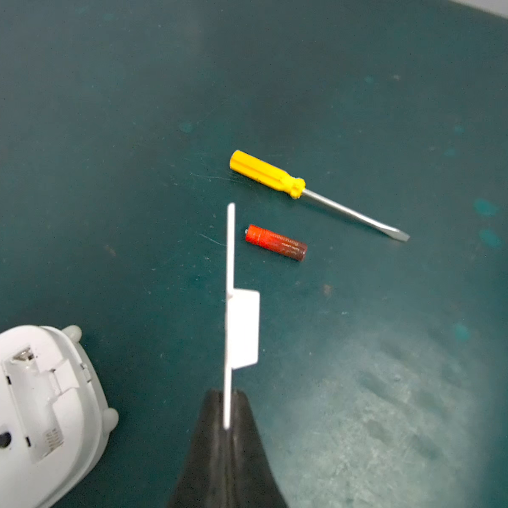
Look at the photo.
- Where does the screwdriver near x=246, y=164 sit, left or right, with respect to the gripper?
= right
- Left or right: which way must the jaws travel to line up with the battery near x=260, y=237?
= right
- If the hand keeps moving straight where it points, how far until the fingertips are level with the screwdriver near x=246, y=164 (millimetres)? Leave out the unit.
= 187
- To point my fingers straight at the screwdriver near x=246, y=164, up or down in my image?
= up
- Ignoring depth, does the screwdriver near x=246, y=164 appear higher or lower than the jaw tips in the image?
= higher
